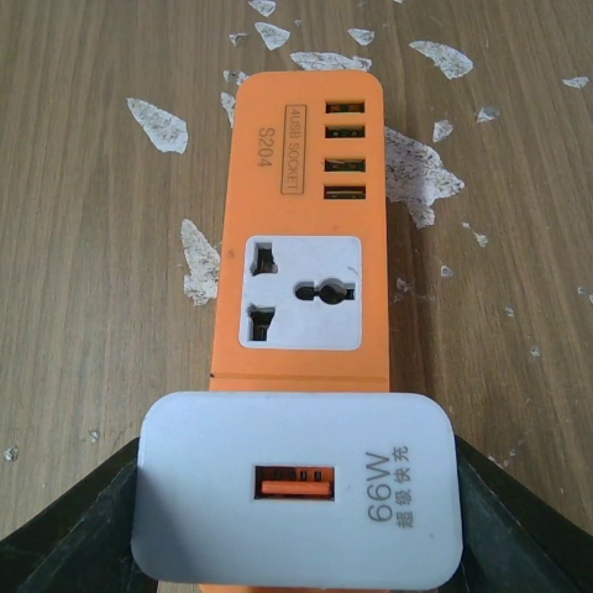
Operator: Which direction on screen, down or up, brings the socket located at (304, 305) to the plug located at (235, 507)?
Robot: down
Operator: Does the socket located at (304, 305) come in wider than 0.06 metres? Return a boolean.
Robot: false
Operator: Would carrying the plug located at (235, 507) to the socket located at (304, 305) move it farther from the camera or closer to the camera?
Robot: farther
